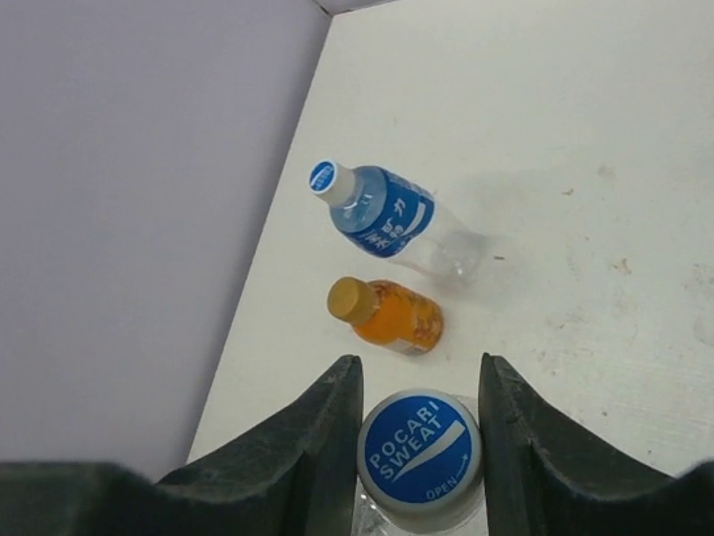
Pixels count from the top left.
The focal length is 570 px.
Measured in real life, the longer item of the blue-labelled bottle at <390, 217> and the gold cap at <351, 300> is the blue-labelled bottle.
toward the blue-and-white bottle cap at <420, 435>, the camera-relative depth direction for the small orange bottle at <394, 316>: closer
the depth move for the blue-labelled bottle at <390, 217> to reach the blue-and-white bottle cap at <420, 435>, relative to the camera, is closer
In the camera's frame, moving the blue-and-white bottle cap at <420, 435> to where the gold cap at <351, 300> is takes 6.8 cm left, 2.6 cm up and 37.5 cm forward.
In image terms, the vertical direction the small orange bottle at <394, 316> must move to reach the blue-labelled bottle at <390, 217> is up.
